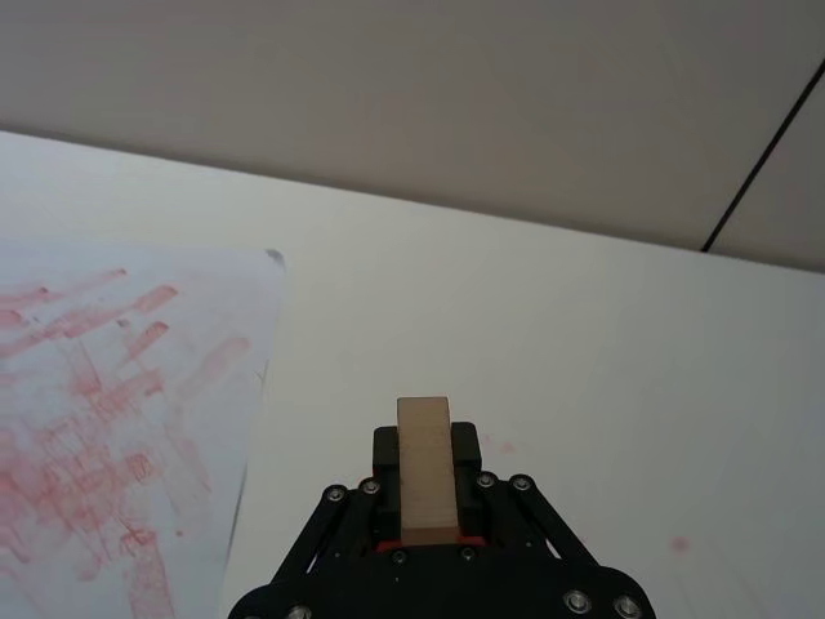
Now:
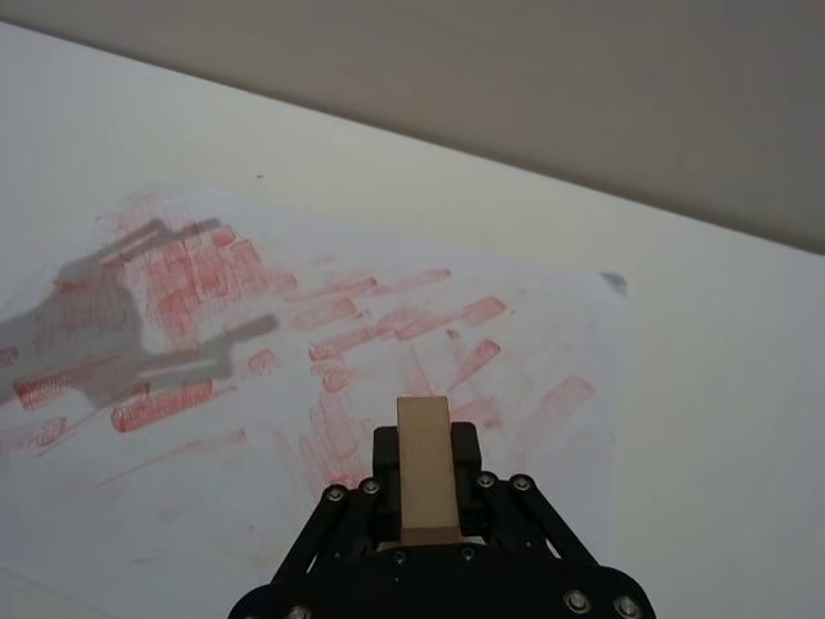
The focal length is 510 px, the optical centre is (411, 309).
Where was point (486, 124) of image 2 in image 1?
[163, 137]
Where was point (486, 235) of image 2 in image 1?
[163, 234]
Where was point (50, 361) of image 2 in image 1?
out of view
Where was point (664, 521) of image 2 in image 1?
[298, 432]
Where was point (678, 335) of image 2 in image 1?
[323, 290]
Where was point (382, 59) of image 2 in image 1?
[43, 81]
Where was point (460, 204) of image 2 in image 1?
[140, 210]
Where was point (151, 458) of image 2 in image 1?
out of view
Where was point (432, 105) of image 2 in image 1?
[108, 123]
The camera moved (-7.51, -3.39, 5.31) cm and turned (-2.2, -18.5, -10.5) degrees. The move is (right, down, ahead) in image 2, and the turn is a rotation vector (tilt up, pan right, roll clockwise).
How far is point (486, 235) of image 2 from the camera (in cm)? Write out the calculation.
Match in image 1: (163, 234)
Lens distortion: small
With the camera's turn undone = (163, 234) rotated by (2.2, 18.5, 10.5) degrees = (360, 195)
Parallax in x = 360 - 486 = -126 px
Pixels from centre = 360 - 411 = -51 px
Depth = (focal length · move right - pixels from centre · move ahead) / parallax = (510 · (-7.51) - (-51) · 5.31) / (-126) = (-3830.1 - (-270.81)) / (-126) = -3559.29 / (-126) = 28.2 cm
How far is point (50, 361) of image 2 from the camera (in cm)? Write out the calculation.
Match in image 1: out of view, so can't triangulate
Depth by eye ≈ 23.2 cm
